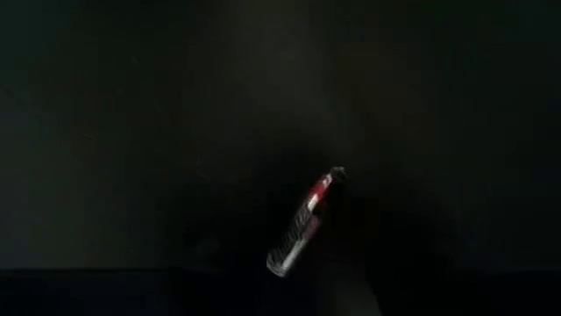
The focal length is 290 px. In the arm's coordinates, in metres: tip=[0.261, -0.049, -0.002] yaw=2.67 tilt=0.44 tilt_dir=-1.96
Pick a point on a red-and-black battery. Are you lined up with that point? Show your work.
Red-and-black battery: at (283, 254)
Where the gripper would land: (308, 210)
Gap right in the image ≈ -0.009 m
Gap up in the image ≈ -0.017 m
Image right, in the arm's axes = (cos(yaw), sin(yaw)) = (cos(2.67), sin(2.67)) = (-0.891, 0.454)
Image up, in the arm's axes = (-sin(yaw), cos(yaw)) = (-0.454, -0.891)
Move = gap right × image right + gap up × image up = -0.009 × (-0.891, 0.454) + (-0.017) × (-0.454, -0.891) = (0.016, 0.011) m
Target = tip + move = (0.261, -0.049) + (0.016, 0.011) = (0.277, -0.038) m
Distance to move = √(0.016² + 0.011²) = 0.019 m
Lined up (within 0.02 m)? 0.019 < 0.02, so yes
